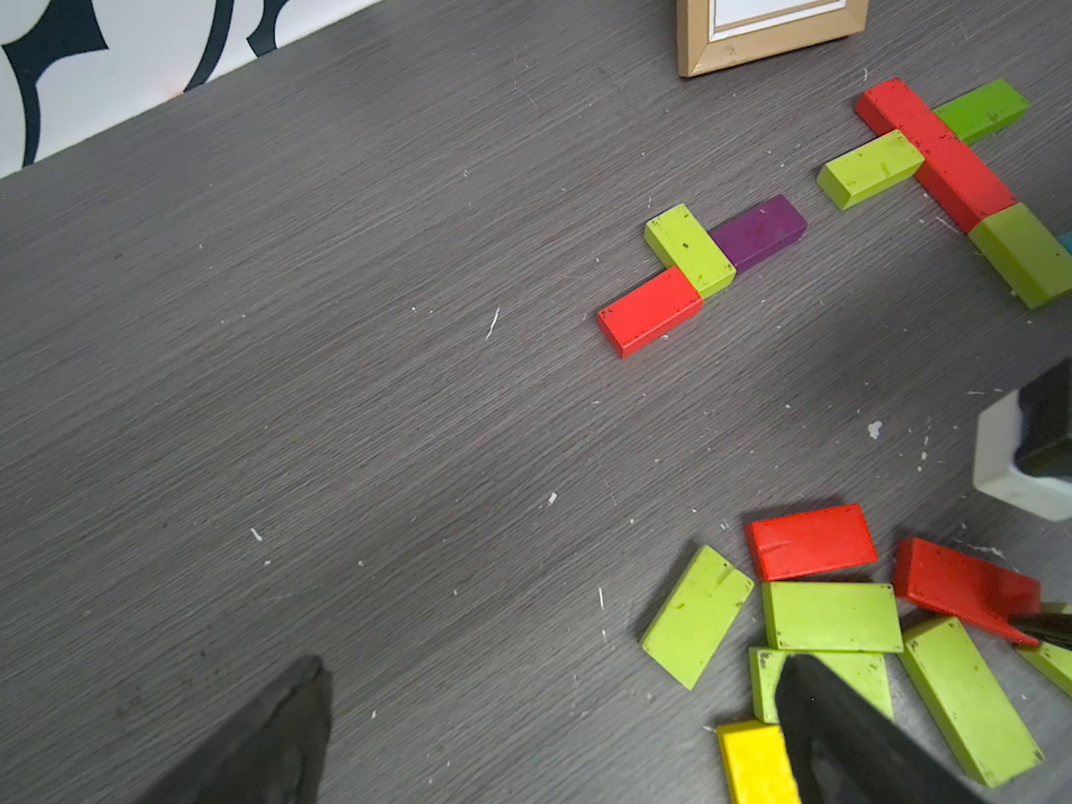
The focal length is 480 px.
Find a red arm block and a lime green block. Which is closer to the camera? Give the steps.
Red arm block: at (660, 303), depth ~ 30.1 cm
Lime green block: at (990, 740), depth ~ 21.6 cm
Compare the depths: 21.6 < 30.1
Closer to the camera: lime green block
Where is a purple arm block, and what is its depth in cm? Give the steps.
Position in the image: (756, 235)
Endpoints: (724, 253), (797, 211)
Size in the image = sqrt((797 - 724)**2 + (253 - 211)**2) = 84 px
Actual size ~ 5.6 cm
Depth = focal length * actual size / size in the image = 480 * 5.6 / 84 = 32.0 cm
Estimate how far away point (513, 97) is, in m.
0.389
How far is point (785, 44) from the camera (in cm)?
36.3
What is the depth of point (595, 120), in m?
0.373
